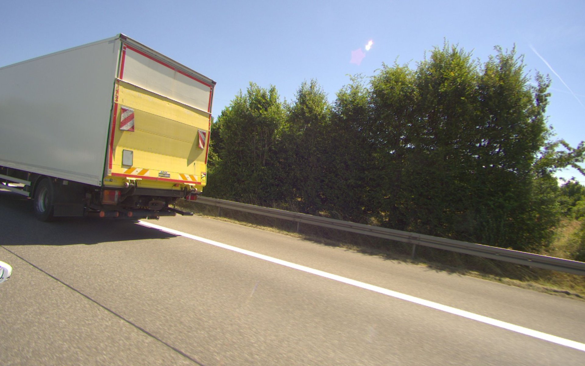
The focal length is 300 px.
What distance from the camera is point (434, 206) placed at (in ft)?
35.6

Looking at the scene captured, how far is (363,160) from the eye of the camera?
1260cm

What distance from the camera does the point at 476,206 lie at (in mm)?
10139

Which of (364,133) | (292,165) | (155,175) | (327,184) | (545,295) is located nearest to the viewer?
(155,175)

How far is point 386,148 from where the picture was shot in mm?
12036

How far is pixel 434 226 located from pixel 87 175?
10.6m

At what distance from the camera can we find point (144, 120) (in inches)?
209

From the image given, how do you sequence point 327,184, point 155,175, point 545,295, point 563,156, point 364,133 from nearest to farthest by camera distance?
point 155,175 < point 545,295 < point 563,156 < point 364,133 < point 327,184

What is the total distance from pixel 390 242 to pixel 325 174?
471 centimetres

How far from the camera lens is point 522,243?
940 cm

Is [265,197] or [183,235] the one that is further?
[265,197]

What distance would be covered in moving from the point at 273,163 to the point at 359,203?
15.4 feet

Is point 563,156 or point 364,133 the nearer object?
point 563,156

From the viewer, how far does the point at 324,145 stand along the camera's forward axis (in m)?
13.1

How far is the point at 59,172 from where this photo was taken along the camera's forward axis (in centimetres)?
684

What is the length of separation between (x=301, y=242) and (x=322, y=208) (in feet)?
13.1

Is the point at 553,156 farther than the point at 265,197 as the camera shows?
No

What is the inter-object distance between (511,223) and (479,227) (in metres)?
0.93

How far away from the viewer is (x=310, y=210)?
45.1 feet

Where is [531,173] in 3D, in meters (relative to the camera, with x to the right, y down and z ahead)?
(7.48, -0.55, 9.46)

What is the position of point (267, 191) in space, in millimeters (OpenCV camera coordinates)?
(-1281, 39, 14859)

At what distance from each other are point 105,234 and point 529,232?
12123mm

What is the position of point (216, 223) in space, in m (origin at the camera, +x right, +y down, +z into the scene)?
(-2.88, 1.15, 11.20)
